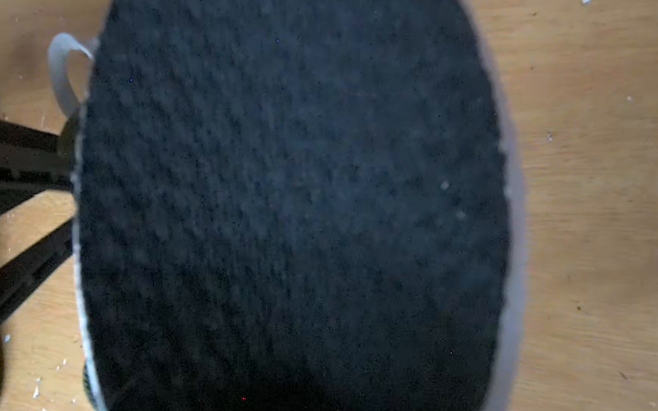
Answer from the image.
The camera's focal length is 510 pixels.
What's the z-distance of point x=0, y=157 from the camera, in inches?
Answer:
~6.3 in.
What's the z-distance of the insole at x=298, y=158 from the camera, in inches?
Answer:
~2.4 in.
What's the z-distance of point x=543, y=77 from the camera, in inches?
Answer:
~8.9 in.
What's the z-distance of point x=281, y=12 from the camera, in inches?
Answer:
~2.5 in.
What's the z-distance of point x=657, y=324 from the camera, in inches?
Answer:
~7.8 in.
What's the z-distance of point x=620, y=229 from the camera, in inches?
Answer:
~8.2 in.
